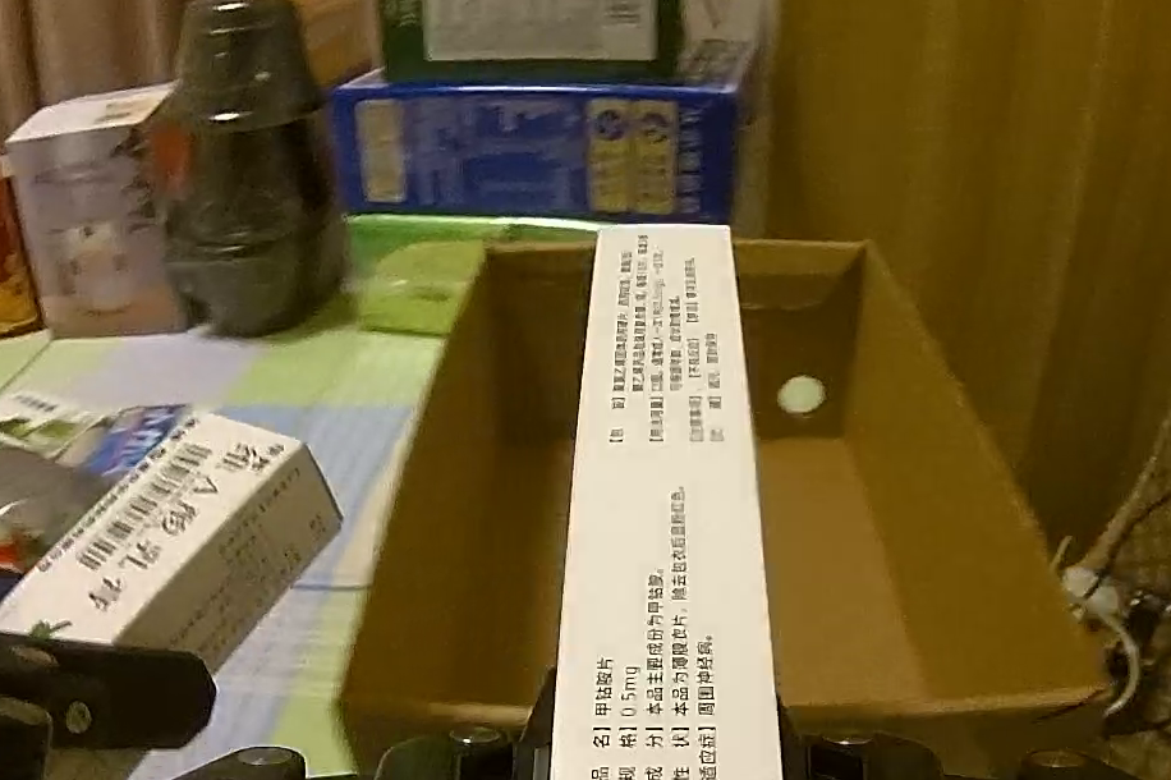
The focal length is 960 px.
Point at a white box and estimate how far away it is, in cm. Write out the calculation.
Location: (673, 541)
Edges: (564, 592), (765, 592)
Apparent size = 765 - 564 = 201 px
Physical size ≈ 2.1 cm
Depth = focal length · physical size / apparent size = 960 · 2.1 / 201 = 10.0 cm
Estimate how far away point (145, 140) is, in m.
0.59
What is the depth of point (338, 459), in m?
0.54
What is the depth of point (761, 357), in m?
0.53
